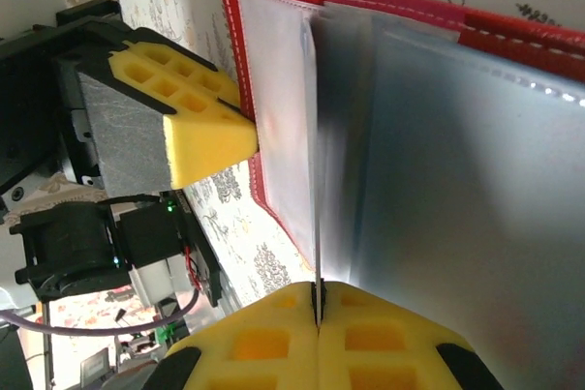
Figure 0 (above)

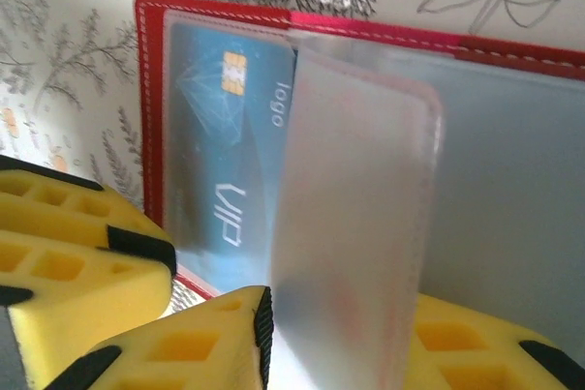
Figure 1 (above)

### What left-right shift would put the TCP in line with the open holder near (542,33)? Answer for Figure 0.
right: 0.033 meters

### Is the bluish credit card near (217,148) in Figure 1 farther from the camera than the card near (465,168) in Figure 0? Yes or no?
yes

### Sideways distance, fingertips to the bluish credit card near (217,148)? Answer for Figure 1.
left: 0.030 meters

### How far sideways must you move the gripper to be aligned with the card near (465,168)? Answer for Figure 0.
right: 0.028 meters

